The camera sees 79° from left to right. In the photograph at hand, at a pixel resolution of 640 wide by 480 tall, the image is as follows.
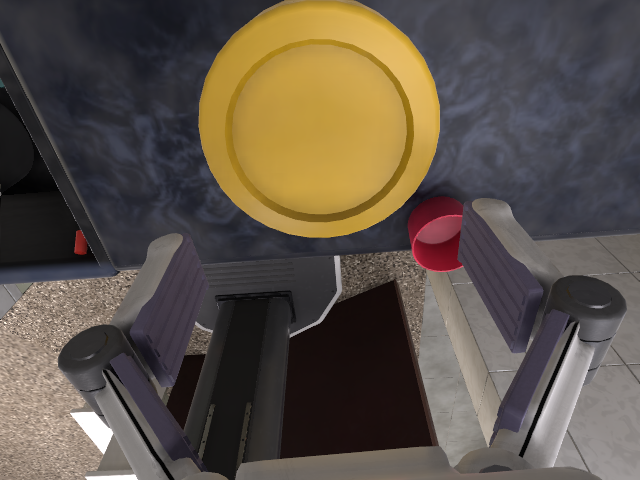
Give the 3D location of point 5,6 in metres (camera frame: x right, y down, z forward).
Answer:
(-0.234, -0.173, 0.289)

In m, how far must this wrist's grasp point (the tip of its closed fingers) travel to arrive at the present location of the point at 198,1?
0.252

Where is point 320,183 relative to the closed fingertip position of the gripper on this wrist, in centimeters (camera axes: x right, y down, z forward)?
(-0.3, -2.4, 0.9)

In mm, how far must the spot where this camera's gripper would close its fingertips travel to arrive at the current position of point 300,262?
998

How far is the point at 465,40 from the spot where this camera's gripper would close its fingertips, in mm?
254

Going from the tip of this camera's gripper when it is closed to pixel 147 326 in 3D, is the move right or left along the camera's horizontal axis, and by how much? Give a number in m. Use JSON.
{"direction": "left", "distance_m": 0.047}

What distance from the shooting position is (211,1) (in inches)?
11.31

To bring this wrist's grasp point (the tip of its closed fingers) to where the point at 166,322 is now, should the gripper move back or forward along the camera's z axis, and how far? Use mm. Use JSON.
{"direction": "back", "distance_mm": 27}

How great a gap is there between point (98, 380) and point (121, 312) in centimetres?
1.9

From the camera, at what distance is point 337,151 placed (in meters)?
0.139

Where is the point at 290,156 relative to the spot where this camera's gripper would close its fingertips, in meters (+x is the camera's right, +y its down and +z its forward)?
(-0.014, -0.033, 0.003)

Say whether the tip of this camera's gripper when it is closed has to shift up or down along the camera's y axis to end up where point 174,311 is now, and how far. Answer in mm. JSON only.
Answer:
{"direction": "down", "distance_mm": 18}

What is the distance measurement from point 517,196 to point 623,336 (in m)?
0.821

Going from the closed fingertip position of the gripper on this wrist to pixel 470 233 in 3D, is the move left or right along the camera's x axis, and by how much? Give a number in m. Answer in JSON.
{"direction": "right", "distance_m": 0.046}

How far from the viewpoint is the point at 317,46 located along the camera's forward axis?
0.119 m

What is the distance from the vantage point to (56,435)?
84.86 inches

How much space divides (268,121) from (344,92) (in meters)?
0.027

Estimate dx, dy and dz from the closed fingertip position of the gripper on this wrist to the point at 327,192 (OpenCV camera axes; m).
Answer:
(0.000, -0.021, 0.012)

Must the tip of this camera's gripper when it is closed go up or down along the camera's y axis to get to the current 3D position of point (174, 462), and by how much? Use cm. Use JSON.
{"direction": "down", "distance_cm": 4.0}

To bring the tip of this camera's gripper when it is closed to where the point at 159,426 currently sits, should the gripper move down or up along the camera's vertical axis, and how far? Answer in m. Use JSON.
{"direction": "down", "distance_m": 0.034}
